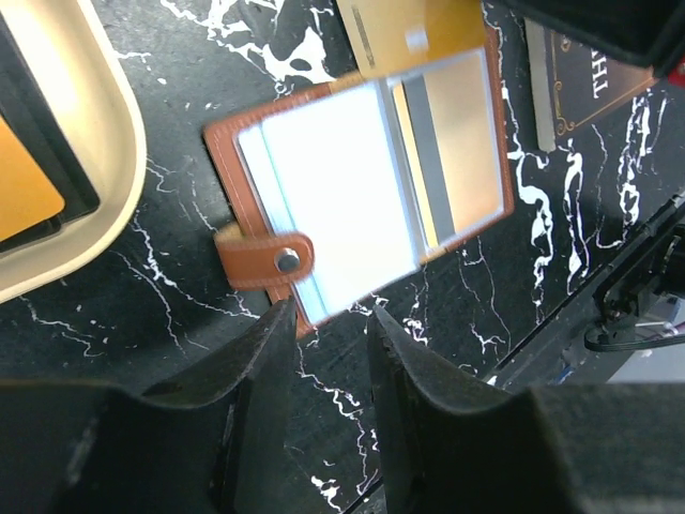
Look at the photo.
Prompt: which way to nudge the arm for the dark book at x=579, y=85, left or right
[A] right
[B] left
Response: [A]

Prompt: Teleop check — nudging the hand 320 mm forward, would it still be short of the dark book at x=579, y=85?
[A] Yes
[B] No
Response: [B]

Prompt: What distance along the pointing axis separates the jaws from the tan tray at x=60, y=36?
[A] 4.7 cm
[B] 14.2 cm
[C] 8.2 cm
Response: [A]

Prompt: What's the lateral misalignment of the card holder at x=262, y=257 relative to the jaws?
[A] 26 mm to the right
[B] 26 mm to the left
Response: [B]

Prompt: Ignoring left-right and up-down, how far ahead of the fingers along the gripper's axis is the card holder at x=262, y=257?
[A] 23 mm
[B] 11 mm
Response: [A]

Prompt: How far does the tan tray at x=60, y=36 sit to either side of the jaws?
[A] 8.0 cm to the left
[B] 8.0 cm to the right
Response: [A]

